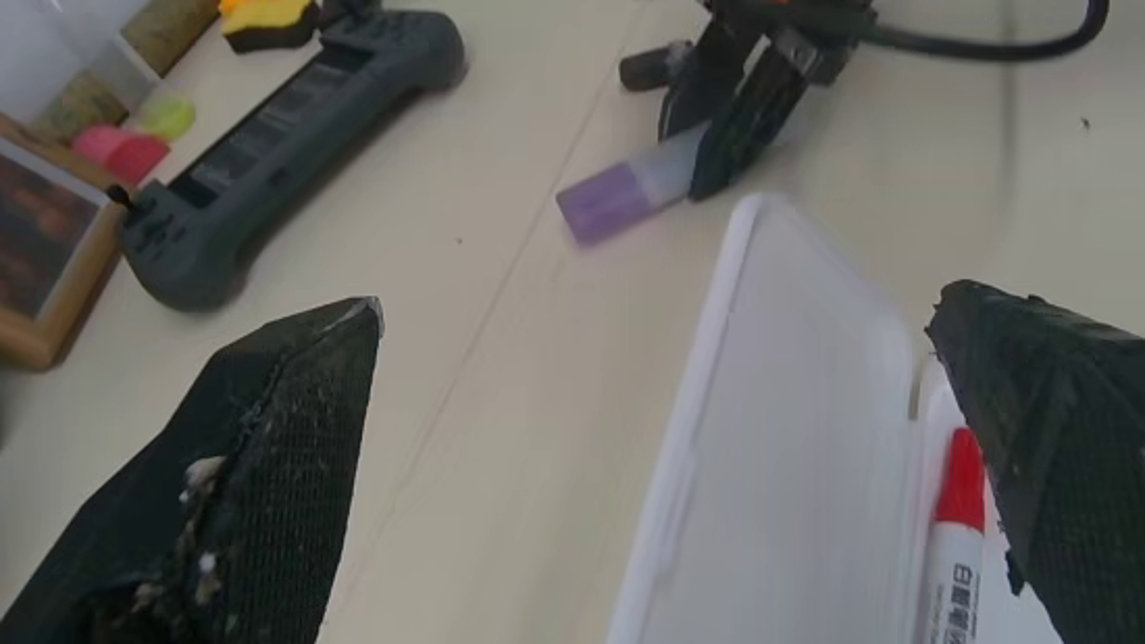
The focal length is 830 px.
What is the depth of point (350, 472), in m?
0.089
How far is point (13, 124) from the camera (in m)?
0.550
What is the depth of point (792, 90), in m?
0.355
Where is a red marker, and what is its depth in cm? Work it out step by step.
Location: (950, 609)
Opposite edges: (925, 585), (977, 591)
Size in the image = sqrt((977 - 925)^2 + (591 - 585)^2) = 52 px
True size ≈ 1.5 cm
Distance from the camera = focal length * true size / size in the image = 830 * 1.5 / 52 = 23.9 cm
